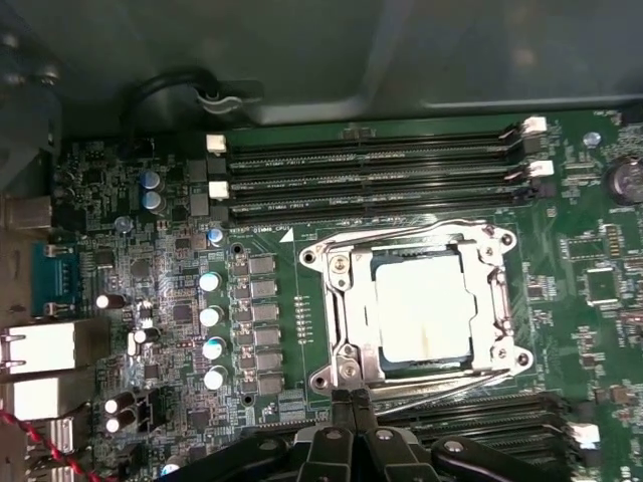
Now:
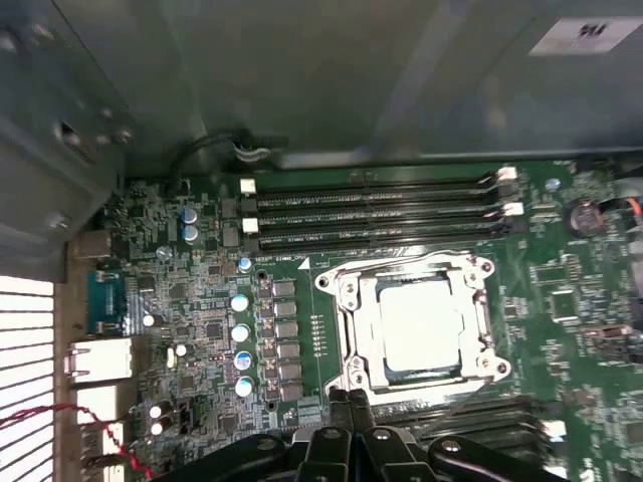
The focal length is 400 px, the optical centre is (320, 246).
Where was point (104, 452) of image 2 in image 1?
[52, 451]
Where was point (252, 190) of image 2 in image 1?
[221, 148]
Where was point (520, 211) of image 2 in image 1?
[550, 171]
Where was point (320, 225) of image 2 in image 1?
[307, 190]
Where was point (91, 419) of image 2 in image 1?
[30, 416]
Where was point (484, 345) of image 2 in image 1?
[502, 333]
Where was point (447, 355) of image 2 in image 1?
[456, 344]
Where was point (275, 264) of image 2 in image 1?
[253, 236]
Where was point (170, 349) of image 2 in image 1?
[130, 334]
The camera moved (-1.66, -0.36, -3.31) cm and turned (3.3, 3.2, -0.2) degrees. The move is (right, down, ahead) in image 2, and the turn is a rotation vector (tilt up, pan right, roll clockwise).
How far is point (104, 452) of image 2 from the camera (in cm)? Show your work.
In image 1: (52, 451)
Lens distortion: small
Without the rotation = (52, 451) rotated by (-3.3, -3.2, 0.2) degrees = (8, 489)
Disparity in x = 8 - 104 = -96 px
Pixels from centre = 8 - 320 = -312 px
Depth = (focal length * move right - pixels from centre * move ahead) / disparity = (400 * (-1.66) - (-312) * (-3.31)) / (-96) = (-664 - 1032.72) / (-96) = -1696.72 / (-96) = 17.7 cm
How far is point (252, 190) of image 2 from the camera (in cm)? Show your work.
In image 1: (221, 148)
Lens distortion: small
Without the rotation = (221, 148) rotated by (-3.3, -3.2, 0.2) degrees = (199, 170)
Disparity in x = 199 - 252 = -53 px
Pixels from centre = 199 - 320 = -121 px
Depth = (focal length * move right - pixels from centre * move ahead) / disparity = (400 * (-1.66) - (-121) * (-3.31)) / (-53) = (-664 - 400.51) / (-53) = -1064.51 / (-53) = 20.1 cm
